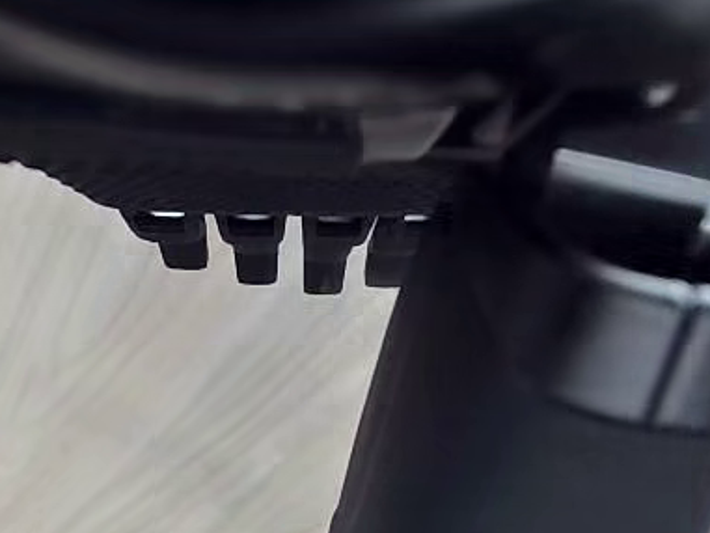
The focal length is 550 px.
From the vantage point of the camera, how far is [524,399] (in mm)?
49

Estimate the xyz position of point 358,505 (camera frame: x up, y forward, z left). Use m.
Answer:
(-0.029, 0.065, -0.001)

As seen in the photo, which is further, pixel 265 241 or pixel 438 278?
pixel 265 241

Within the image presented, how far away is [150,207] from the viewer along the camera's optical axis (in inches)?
3.47

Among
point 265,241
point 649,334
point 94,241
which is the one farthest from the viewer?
point 94,241

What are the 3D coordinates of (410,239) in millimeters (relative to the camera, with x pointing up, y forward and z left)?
(5, 117, -11)

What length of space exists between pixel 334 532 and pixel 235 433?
0.327 metres

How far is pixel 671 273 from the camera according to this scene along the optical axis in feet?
0.158

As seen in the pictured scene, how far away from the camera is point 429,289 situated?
0.061m

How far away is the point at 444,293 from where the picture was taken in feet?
0.194

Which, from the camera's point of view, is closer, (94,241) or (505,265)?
(505,265)

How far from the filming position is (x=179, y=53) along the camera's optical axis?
0.051 meters

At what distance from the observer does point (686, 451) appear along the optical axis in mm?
44

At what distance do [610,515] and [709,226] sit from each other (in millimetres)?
26

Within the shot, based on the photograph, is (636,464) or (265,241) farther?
(265,241)

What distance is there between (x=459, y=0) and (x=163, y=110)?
0.093 ft

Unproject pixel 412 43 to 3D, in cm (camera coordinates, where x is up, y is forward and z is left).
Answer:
(1.9, 5.2, -0.5)

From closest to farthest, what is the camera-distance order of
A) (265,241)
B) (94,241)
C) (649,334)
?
(649,334), (265,241), (94,241)

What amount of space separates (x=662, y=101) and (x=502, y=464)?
0.035m

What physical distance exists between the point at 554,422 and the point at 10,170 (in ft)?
1.089

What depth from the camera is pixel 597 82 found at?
55mm

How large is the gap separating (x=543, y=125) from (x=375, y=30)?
19 mm

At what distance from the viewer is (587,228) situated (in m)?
0.053
